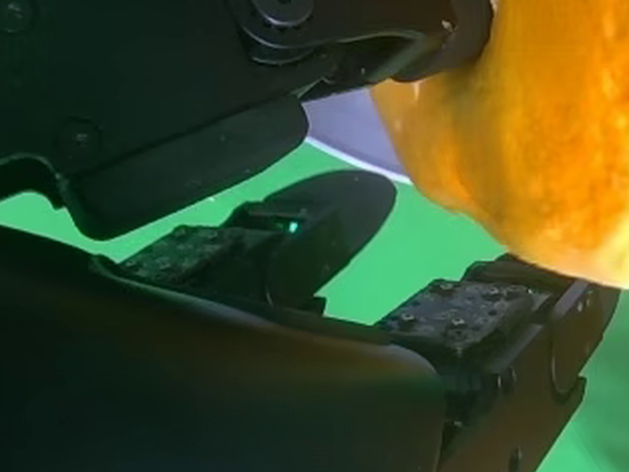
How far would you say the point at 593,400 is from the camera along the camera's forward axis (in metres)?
0.314

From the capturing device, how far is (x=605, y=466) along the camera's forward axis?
34.8 centimetres

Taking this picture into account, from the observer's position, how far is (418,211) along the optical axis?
267 millimetres

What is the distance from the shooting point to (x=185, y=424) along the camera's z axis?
0.201 ft

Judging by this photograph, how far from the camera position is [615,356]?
0.289 metres

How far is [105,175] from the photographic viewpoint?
0.075m

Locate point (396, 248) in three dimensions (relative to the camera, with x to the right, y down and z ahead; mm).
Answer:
(30, 4, 282)

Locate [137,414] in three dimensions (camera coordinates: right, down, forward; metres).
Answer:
(-0.012, 0.013, 0.059)

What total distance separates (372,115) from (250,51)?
0.147 meters

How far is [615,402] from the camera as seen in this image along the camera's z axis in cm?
31.1

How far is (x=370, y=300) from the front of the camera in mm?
309

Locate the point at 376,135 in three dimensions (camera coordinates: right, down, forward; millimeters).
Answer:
(18, -29, 221)

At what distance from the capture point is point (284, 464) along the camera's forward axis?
0.216 feet
